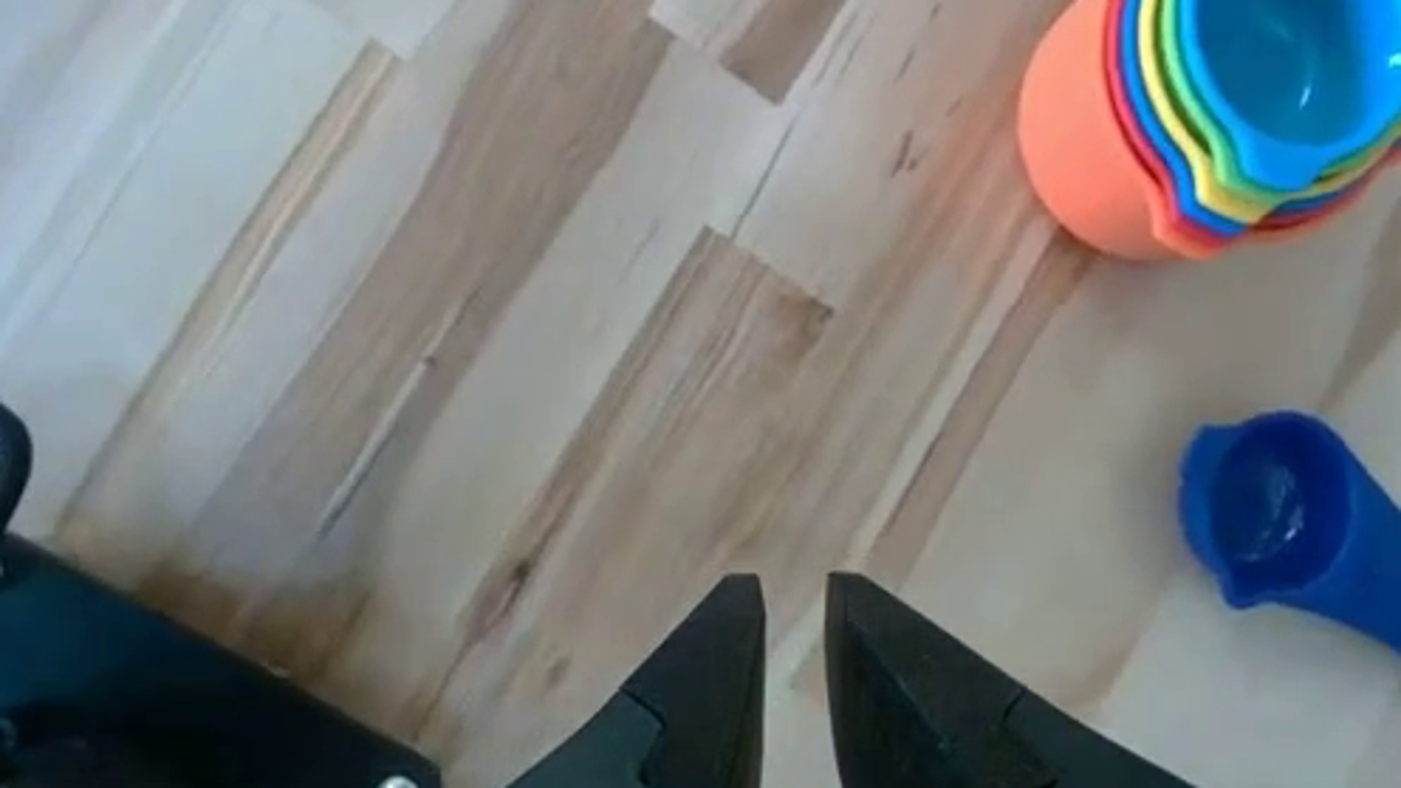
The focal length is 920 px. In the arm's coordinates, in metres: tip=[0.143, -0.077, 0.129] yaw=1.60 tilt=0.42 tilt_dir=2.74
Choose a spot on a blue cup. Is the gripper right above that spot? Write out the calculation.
Blue cup: pixel (1306, 540)
Spot straight below the gripper: (661, 543)
Gap right in the picture ~ 0.189 m
Gap up in the picture ~ -0.002 m
Picture right, in the arm's axes = (cos(yaw), sin(yaw)) = (cos(1.60), sin(1.60)) = (-0.029, 1.000)
Picture up, in the arm's axes = (-sin(yaw), cos(yaw)) = (-1.000, -0.029)
Move = gap right * picture right + gap up * picture up = 0.189 * (-0.029, 1.000) + (-0.002) * (-1.000, -0.029) = (-0.003, 0.189) m
Target = tip + move = (0.143, -0.077) + (-0.003, 0.189) = (0.140, 0.112) m
Length of the move = sqrt((-0.003)**2 + 0.189**2) = 0.189 m
Lined up (within 0.02 m)? 0.189 >= 0.02, so no
